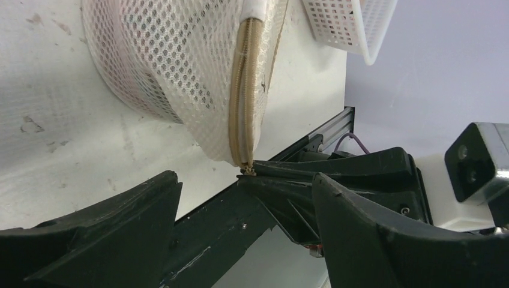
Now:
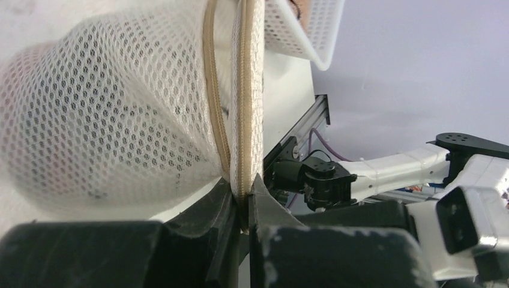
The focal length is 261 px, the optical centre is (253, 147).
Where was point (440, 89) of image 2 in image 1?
[471, 114]
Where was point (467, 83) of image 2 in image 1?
[501, 111]
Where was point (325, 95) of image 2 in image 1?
[352, 108]
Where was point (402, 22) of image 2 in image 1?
[443, 45]
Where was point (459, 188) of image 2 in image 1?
moved
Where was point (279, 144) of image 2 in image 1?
[307, 136]
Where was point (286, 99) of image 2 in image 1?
[320, 96]
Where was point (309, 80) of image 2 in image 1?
[342, 87]
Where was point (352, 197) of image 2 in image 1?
hidden
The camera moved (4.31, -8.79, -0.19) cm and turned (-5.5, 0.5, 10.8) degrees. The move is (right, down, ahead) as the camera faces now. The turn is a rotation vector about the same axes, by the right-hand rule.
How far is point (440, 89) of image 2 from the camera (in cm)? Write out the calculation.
Same point in image 1: (471, 114)
Lens distortion: small
Without the rotation = (471, 114) rotated by (5.5, -0.5, -10.8) degrees = (460, 48)
Disparity in y = 48 - 89 = -41 px
Pixels from centre = 48 - 147 = -99 px
Depth = (focal length * move down - pixels from centre * move ahead) / disparity = (261 * (-8.79) - (-99) * (-0.19)) / (-41) = (-2294.19 - 18.81) / (-41) = -2313 / (-41) = 56.4 cm
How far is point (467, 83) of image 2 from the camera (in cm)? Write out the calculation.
Same point in image 1: (501, 111)
Lens distortion: small
Without the rotation = (501, 111) rotated by (5.5, -0.5, -10.8) degrees = (490, 39)
Disparity in y = 39 - 83 = -44 px
Pixels from centre = 39 - 147 = -108 px
Depth = (focal length * move down - pixels from centre * move ahead) / disparity = (261 * (-8.79) - (-108) * (-0.19)) / (-44) = (-2294.19 - 20.52) / (-44) = -2314.71 / (-44) = 52.6 cm
